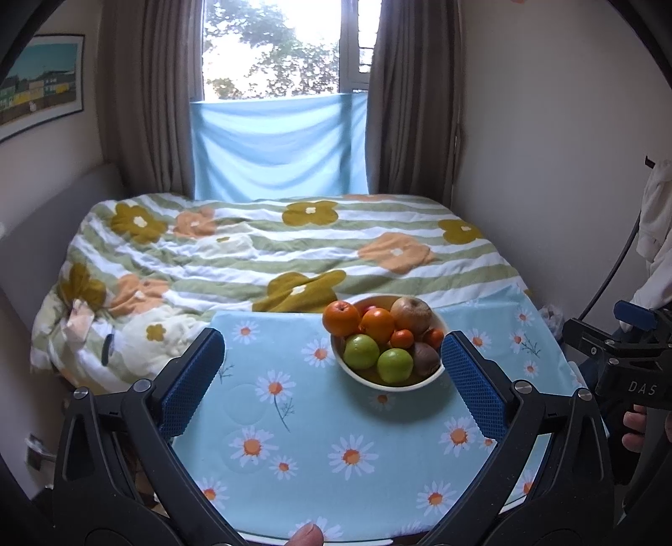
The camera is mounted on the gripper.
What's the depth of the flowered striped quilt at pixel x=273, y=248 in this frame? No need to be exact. 0.99 metres
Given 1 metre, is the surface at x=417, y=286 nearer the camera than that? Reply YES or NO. YES
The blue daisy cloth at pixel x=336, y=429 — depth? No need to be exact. 0.30 metres
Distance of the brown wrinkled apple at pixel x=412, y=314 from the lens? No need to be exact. 0.39 metres
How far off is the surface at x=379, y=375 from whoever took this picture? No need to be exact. 0.34 metres
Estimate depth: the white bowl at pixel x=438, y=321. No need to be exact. 0.42 metres
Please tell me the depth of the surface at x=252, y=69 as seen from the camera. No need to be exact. 1.19 metres
